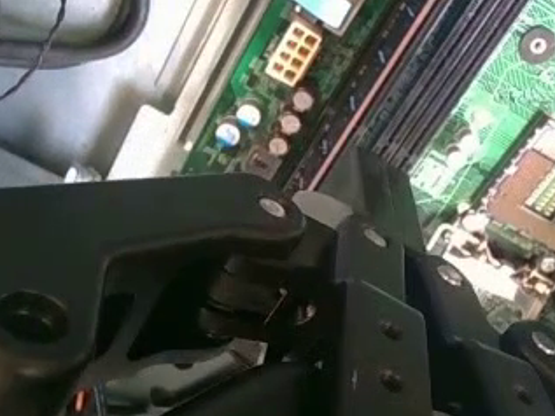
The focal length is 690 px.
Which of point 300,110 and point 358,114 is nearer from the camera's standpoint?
point 358,114

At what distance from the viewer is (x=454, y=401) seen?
0.092m

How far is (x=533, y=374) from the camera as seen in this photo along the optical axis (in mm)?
94

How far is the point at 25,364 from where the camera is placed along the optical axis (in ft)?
0.218

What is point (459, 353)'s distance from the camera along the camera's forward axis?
0.097m

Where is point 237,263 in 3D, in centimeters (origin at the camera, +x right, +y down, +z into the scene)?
(-0.6, 0.8, 10.2)

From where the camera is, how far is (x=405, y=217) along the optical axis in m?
0.139

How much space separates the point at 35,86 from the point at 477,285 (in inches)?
6.88

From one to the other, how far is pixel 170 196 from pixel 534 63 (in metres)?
0.160

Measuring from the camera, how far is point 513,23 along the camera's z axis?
0.698ft

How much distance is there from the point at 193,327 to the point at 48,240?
3.1 cm

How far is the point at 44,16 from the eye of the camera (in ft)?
0.786

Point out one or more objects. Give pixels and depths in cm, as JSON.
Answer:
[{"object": "ram", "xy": [407, 37], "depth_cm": 18.3}]

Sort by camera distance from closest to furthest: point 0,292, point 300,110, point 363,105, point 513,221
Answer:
point 0,292
point 363,105
point 300,110
point 513,221

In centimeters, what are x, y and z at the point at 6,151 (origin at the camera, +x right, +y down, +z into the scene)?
(-9.5, -2.0, 25.3)

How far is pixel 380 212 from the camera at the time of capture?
136 millimetres

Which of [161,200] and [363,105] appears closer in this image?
[161,200]
